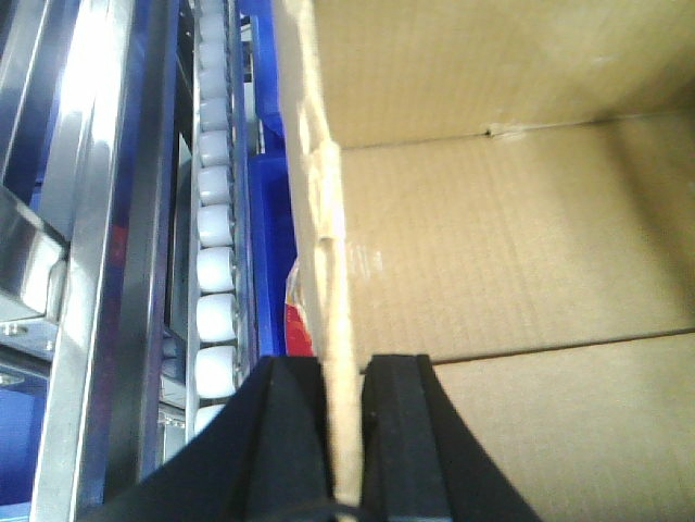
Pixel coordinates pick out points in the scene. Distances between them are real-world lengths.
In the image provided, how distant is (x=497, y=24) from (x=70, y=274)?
0.282m

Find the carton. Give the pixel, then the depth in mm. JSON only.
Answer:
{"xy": [510, 250], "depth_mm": 326}

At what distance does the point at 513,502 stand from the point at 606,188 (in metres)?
0.325

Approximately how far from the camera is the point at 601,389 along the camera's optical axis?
29.4cm

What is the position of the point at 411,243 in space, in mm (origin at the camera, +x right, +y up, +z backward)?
(46, -4, -326)

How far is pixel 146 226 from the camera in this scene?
0.390m

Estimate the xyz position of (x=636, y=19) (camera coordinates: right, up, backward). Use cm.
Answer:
(15.8, 11.5, -28.4)

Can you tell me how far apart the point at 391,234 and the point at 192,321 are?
140 mm

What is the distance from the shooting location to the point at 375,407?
0.094 meters

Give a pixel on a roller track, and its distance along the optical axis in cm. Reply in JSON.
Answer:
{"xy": [214, 240], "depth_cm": 38.2}

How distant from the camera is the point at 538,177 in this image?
35.0 centimetres

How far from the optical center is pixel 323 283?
11.1 centimetres

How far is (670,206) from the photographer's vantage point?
0.348 m

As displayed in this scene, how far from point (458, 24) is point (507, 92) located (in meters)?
0.077

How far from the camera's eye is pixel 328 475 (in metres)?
0.082

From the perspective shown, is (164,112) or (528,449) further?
(164,112)

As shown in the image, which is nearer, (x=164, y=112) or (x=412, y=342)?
(x=412, y=342)

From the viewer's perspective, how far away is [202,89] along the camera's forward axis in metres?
0.446
